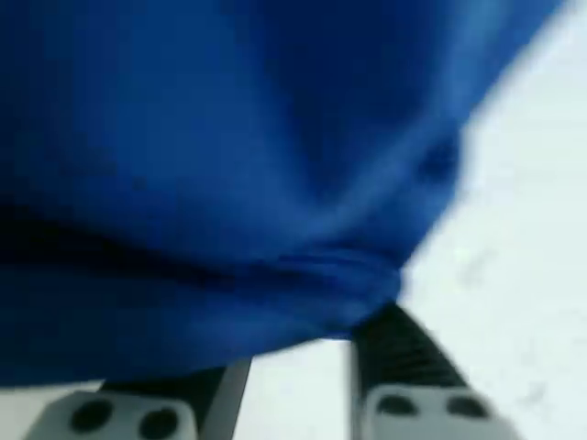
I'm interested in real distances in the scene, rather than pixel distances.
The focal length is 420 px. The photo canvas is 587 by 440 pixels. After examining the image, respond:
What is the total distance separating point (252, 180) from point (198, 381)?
1.73 inches

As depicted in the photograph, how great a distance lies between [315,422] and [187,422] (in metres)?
0.086

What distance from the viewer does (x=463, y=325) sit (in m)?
0.135

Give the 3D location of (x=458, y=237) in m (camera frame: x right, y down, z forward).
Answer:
(0.052, 0.007, 0.127)

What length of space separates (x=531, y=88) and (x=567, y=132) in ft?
0.056

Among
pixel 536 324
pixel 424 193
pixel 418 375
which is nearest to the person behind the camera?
pixel 418 375

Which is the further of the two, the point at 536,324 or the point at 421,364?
the point at 536,324

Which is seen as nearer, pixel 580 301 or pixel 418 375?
pixel 418 375

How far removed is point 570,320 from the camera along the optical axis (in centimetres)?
13.5

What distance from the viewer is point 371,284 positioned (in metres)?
0.112

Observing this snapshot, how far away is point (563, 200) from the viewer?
12.4 cm

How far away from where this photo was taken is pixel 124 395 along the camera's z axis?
3.02 inches

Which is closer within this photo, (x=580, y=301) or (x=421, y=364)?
(x=421, y=364)

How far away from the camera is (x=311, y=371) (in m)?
0.139

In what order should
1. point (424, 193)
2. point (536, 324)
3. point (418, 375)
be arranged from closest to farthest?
point (418, 375) < point (424, 193) < point (536, 324)

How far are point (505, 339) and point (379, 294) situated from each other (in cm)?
5.6

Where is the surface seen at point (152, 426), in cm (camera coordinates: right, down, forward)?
(-2.3, 3.7, 7.2)

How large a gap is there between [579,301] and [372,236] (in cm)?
7.6

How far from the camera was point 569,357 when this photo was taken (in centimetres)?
13.9

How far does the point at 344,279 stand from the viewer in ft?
0.359

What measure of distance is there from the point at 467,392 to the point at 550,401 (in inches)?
3.61

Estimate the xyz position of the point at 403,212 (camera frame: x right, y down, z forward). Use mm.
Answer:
(31, -1, 114)

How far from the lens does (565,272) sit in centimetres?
13.0
